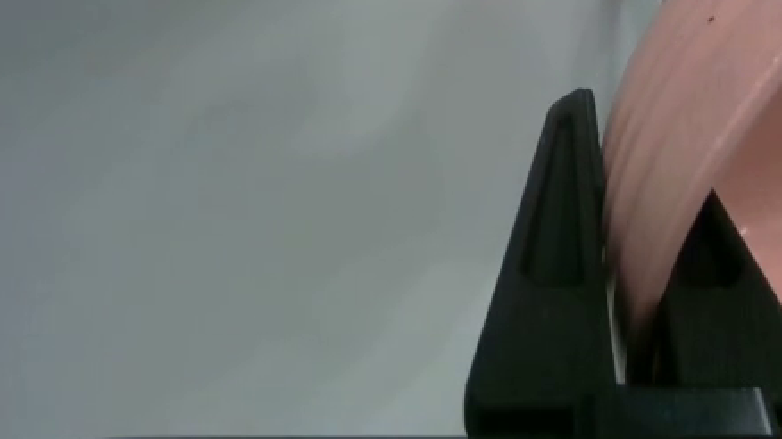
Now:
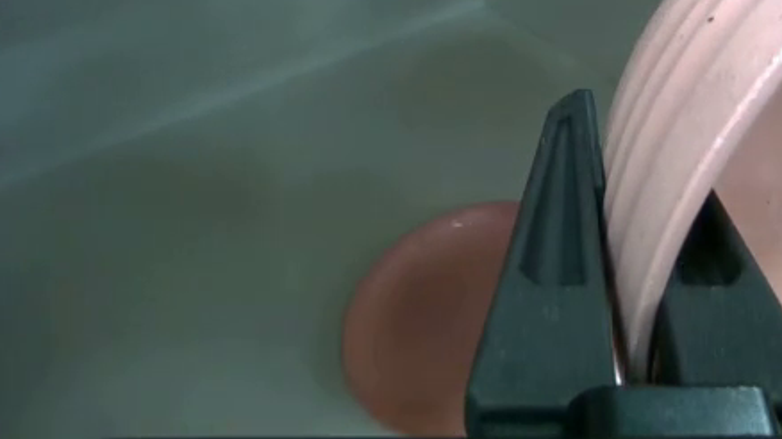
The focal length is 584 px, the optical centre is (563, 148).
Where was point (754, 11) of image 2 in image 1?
on the gripper
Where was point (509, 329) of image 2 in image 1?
on the gripper
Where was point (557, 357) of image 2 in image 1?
on the gripper
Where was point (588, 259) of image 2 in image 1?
on the gripper
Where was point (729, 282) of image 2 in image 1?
on the gripper
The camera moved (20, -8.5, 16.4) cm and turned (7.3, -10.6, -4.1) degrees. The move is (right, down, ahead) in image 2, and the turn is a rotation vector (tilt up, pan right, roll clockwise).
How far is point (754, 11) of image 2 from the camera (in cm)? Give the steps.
Match in image 1: it moves with the camera, so can't triangulate
Depth by eye ~ 6.9 cm
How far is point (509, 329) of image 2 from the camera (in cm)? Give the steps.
Match in image 1: it moves with the camera, so can't triangulate
Depth by eye ~ 6.8 cm
